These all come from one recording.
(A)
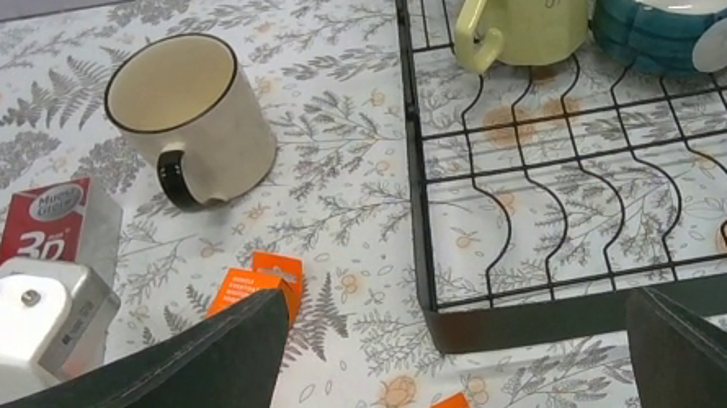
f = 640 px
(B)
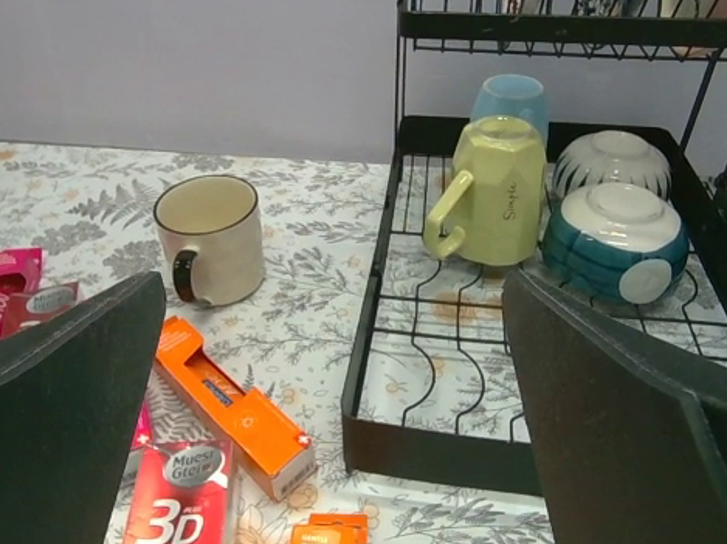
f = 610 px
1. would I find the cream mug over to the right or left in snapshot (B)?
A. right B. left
B. left
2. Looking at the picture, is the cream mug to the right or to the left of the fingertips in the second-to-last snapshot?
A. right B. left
B. left
